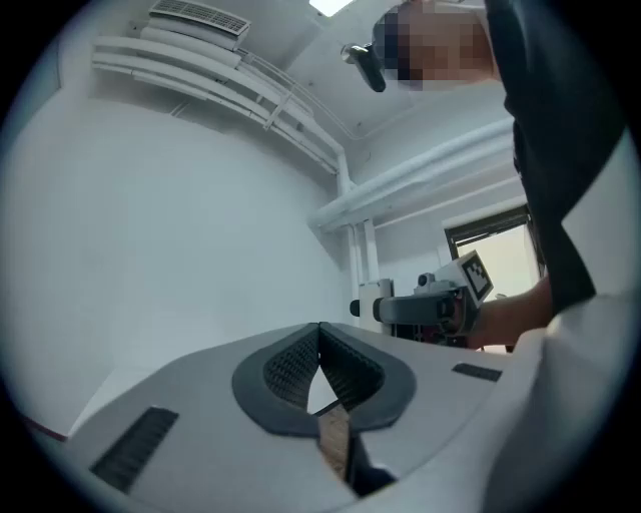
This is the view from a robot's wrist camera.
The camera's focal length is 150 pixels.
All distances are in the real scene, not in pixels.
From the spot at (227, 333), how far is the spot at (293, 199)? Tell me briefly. About 1.29 m apart.
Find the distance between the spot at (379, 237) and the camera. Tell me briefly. It's roughly 1.48 m from the lens.
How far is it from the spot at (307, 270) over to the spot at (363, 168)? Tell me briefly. Straight line: 1.26 m.
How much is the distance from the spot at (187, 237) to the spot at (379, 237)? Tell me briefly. I'd say 1.60 m.
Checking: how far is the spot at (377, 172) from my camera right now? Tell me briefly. Depth: 1.40 m.
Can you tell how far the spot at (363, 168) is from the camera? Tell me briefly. About 1.52 m from the camera.
